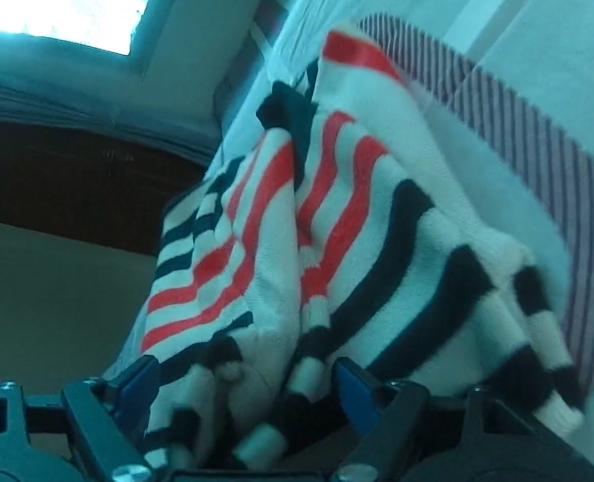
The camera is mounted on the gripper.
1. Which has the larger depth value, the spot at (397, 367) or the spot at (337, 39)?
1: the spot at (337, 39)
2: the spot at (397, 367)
1
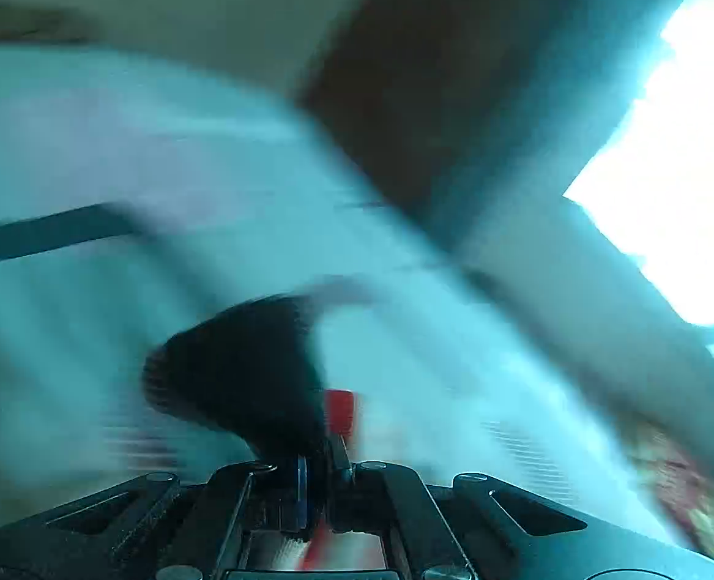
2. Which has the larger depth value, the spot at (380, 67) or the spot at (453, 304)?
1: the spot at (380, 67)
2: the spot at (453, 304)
1
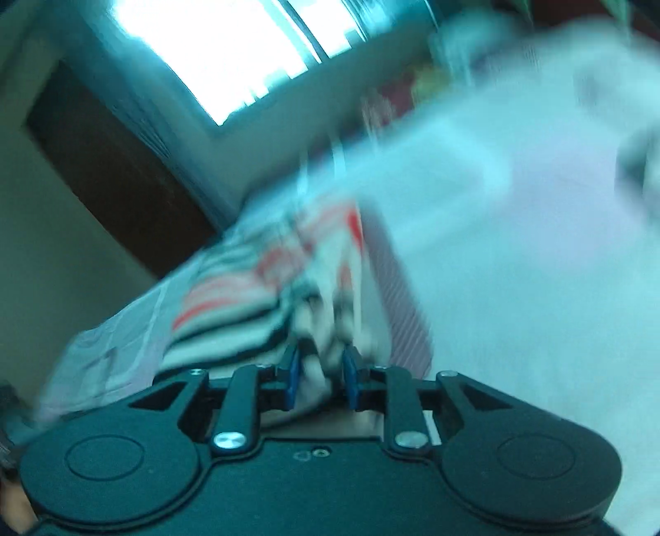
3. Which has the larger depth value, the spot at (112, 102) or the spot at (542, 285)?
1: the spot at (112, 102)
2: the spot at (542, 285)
1
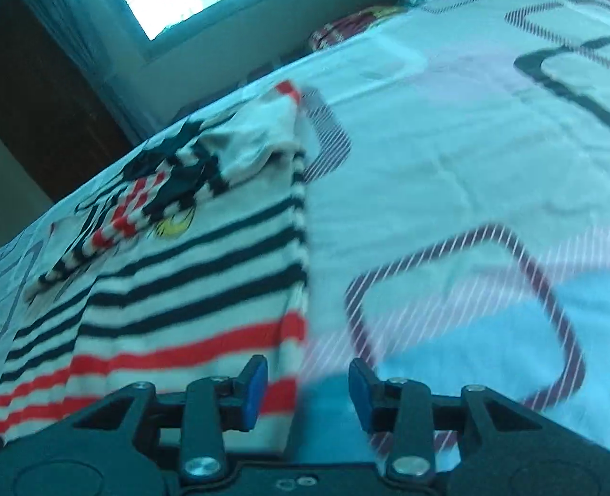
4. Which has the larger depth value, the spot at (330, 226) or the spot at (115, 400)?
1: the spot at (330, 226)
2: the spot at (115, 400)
1
